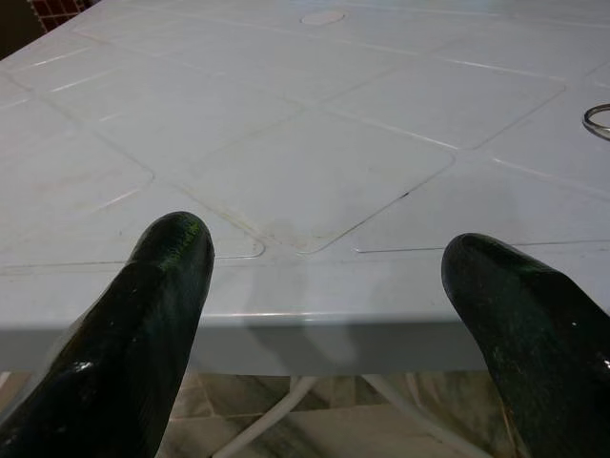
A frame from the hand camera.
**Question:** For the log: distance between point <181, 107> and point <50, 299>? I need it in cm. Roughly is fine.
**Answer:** 17 cm

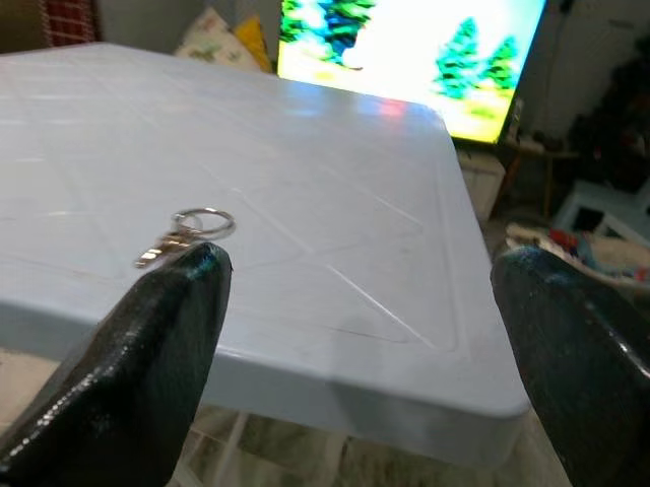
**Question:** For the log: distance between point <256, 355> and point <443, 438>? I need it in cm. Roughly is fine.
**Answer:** 10 cm

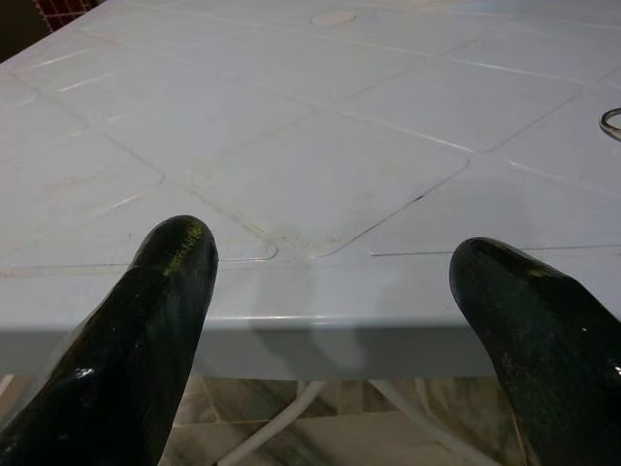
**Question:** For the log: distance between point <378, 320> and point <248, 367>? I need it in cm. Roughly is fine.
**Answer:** 6 cm

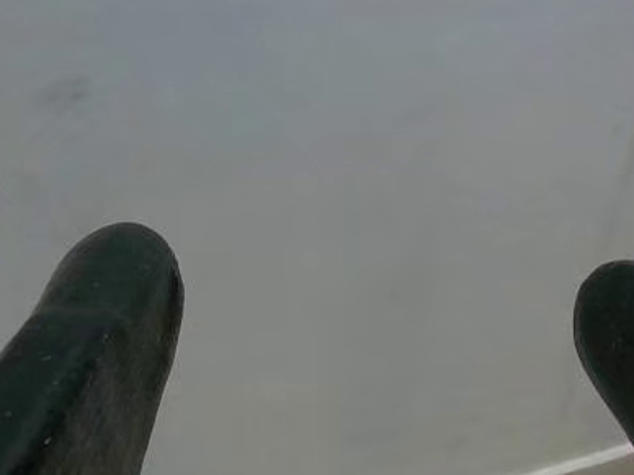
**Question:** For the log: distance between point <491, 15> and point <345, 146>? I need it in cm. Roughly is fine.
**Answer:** 15 cm

